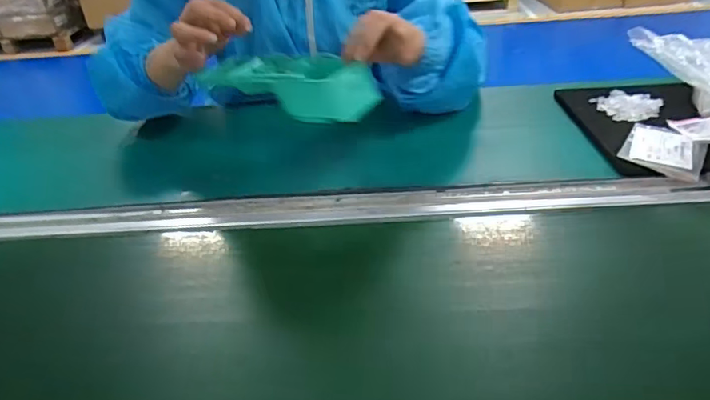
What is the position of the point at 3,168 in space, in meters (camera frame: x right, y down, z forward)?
(-0.877, -0.079, 1.289)

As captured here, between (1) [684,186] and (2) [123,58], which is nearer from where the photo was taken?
(1) [684,186]

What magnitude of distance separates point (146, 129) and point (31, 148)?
0.79 m

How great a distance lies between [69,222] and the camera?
55.5cm

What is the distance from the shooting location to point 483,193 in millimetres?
564

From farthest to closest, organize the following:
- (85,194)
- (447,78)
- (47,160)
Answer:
(85,194) > (47,160) > (447,78)

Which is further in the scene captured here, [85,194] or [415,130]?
[85,194]

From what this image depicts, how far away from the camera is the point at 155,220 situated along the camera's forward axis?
0.57 metres

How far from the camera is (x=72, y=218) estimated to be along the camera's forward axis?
56.0 cm

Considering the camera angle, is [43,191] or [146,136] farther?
[43,191]

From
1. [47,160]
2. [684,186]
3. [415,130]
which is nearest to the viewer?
[684,186]

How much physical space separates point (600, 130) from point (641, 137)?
4.6 centimetres

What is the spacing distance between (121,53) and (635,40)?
0.68 meters

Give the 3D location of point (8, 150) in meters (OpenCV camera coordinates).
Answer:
(-0.859, -0.124, 1.281)

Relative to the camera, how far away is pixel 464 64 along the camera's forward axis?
2.212 ft

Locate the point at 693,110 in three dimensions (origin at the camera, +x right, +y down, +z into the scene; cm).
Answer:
(43.8, -11.6, 66.9)

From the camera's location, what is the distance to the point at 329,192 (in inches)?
22.79

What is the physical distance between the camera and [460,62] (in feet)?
2.19

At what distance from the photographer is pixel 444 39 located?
24.55 inches

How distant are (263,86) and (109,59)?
25.9 centimetres

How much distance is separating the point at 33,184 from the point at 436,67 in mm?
1246

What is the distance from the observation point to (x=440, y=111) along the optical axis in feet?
2.34

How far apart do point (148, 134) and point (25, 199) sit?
0.86 metres
